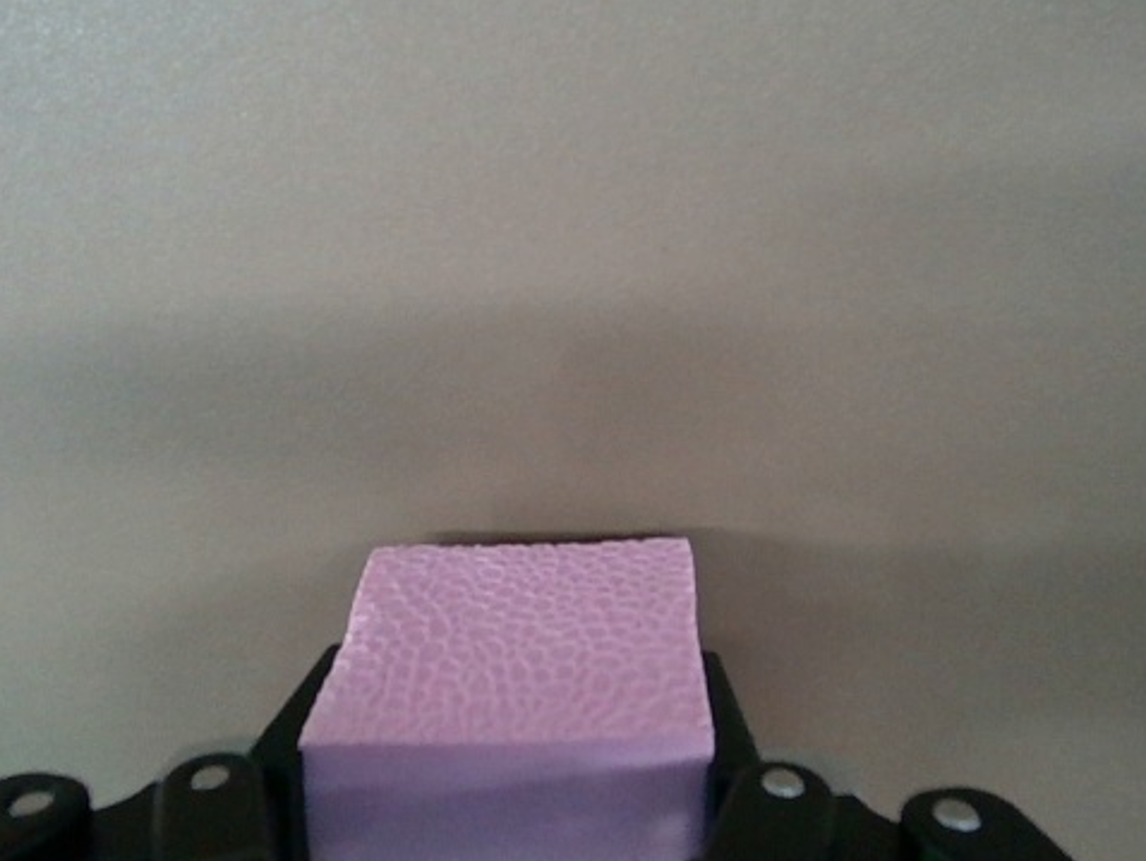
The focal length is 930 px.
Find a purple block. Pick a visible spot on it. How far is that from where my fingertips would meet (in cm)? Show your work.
Where the fingertips would meet: pixel (522, 723), depth: about 16.4 cm
Purple block: pixel (507, 739), depth: about 12.4 cm
Forward = object depth - fingertip depth = 12.4 - 16.4 = -4.0 cm
Right of the fingertips: about 0.1 cm
Down from the fingertips: about -1.3 cm
Straight-line distance = sqrt(forward^2 + right^2 + down^2) = sqrt((-4.0)^2 + 0.1^2 + (-1.3)^2) = 4.2 cm
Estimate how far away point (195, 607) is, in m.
0.19
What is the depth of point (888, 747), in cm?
18.0
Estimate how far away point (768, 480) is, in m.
0.17
